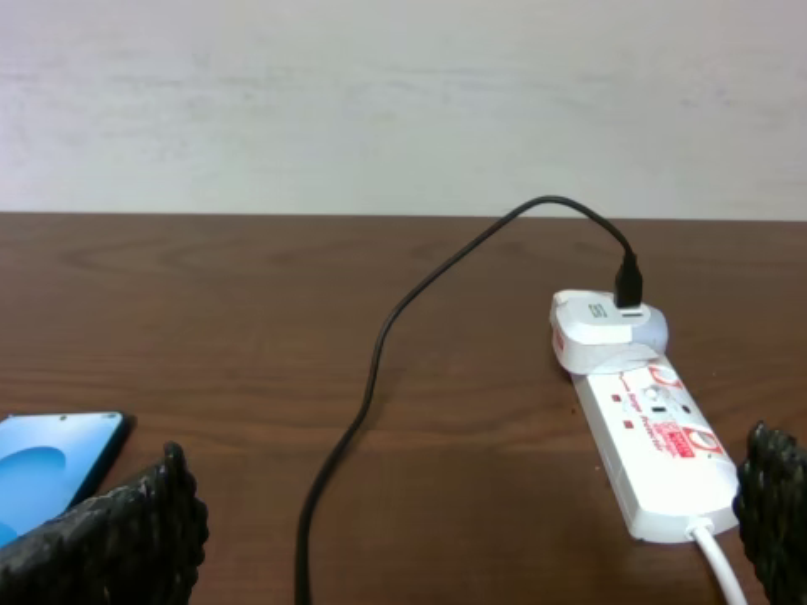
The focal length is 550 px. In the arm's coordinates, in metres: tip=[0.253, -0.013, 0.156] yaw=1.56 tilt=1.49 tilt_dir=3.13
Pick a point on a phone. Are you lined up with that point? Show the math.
Phone: at (36, 464)
Where the gripper would land if it went straight down: below the image
Gap right in the image ~ -0.225 m
Gap up in the image ~ 0.148 m
Image right, in the arm's axes = (cos(yaw), sin(yaw)) = (cos(1.56), sin(1.56)) = (0.011, 1.000)
Image up, in the arm's axes = (-sin(yaw), cos(yaw)) = (-1.000, 0.011)
Move = gap right * image right + gap up * image up = -0.225 * (0.011, 1.000) + 0.148 * (-1.000, 0.011) = (-0.150, -0.223) m
Target = tip + move = (0.253, -0.013) + (-0.150, -0.223) = (0.103, -0.236) m
Length of the move = sqrt((-0.150)**2 + (-0.223)**2) = 0.269 m
Lined up (within 0.02 m)? 0.269 >= 0.02, so no
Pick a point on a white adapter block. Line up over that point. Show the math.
White adapter block: at (671, 469)
Where the gripper would land if it went straight down: below the image
Gap right in the image ~ 0.116 m
Gap up in the image ~ 0.138 m
Image right, in the arm's axes = (cos(yaw), sin(yaw)) = (cos(1.56), sin(1.56)) = (0.011, 1.000)
Image up, in the arm's axes = (-sin(yaw), cos(yaw)) = (-1.000, 0.011)
Move = gap right * image right + gap up * image up = 0.116 * (0.011, 1.000) + 0.138 * (-1.000, 0.011) = (-0.137, 0.118) m
Target = tip + move = (0.253, -0.013) + (-0.137, 0.118) = (0.116, 0.105) m
Length of the move = sqrt((-0.137)**2 + 0.118**2) = 0.181 m
Lined up before the move (within 0.02 m)? 0.181 >= 0.02, so no
